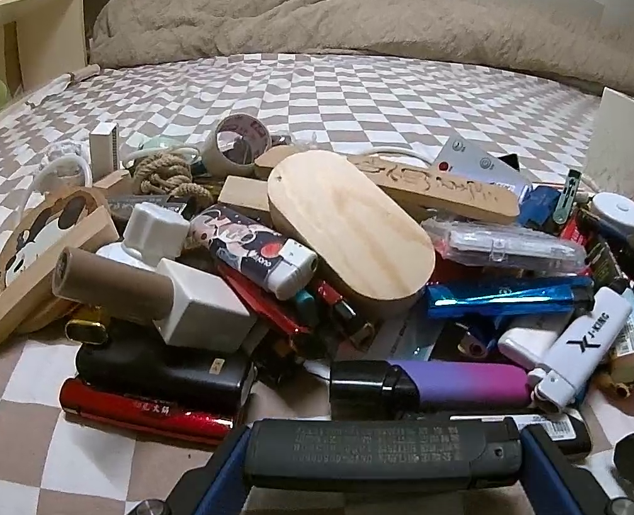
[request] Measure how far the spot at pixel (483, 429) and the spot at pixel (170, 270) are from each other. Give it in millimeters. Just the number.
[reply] 121
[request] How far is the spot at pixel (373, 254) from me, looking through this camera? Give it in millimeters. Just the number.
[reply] 156
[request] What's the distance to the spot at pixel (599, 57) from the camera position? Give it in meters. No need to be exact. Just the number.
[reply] 0.82
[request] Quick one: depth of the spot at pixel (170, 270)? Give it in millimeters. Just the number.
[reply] 141
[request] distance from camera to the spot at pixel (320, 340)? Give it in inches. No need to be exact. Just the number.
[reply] 6
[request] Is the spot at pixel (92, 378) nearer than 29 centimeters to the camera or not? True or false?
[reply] true
